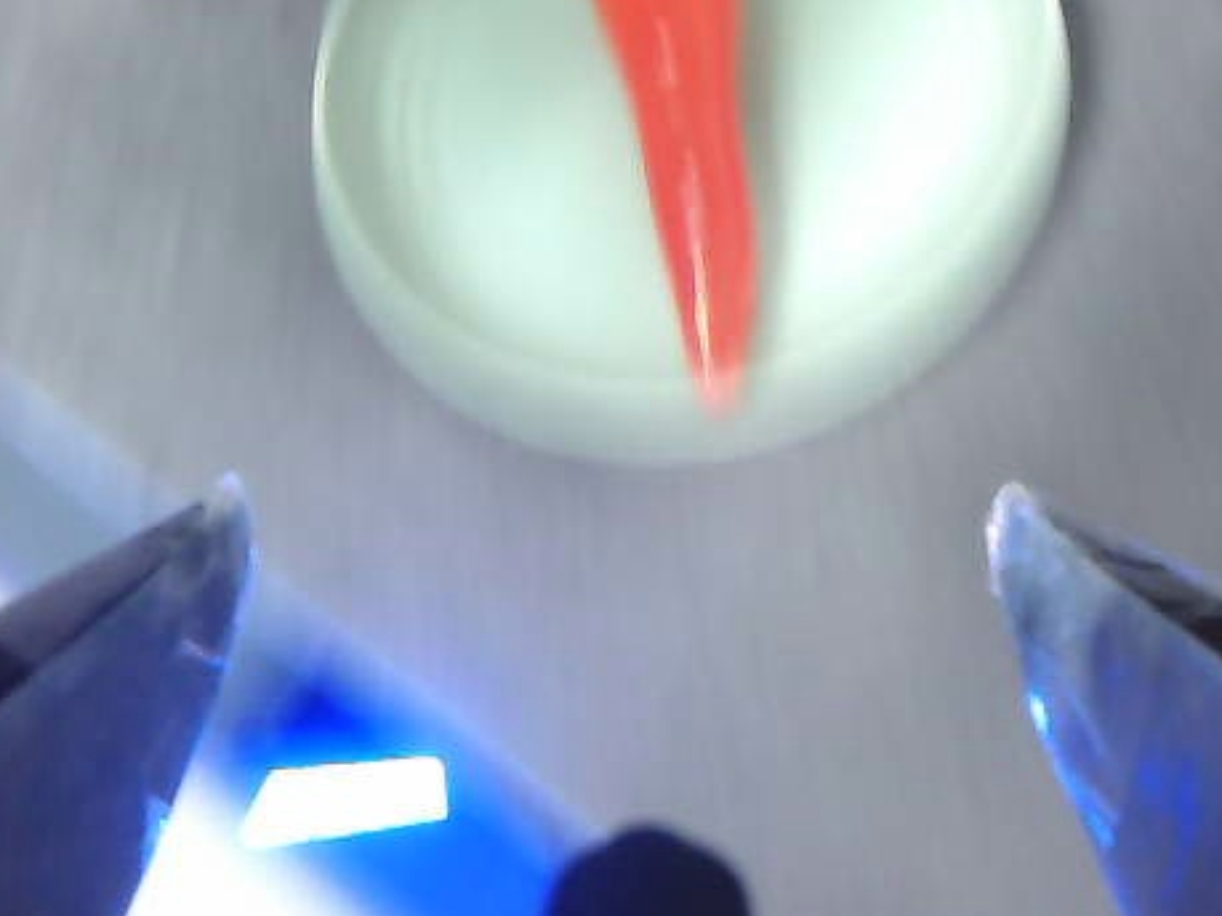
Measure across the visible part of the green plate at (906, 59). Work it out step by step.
Physical size ≈ 20.5 cm
Edges: (318, 189), (1058, 9)
Size in pixels = √((1058 - 318)² + (189 - 9)²) = 762 px
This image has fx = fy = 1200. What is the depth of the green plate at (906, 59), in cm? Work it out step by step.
Depth = focal length × physical size / size in pixels = 1200 × 20.5 / 762 = 32.3 cm
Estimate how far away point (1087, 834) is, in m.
0.06
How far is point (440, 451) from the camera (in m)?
0.33
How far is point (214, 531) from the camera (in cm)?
9.2
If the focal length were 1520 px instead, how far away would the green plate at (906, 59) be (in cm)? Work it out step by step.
Depth = focal length × physical size / size in pixels = 1520 × 20.5 / 762 = 40.9 cm
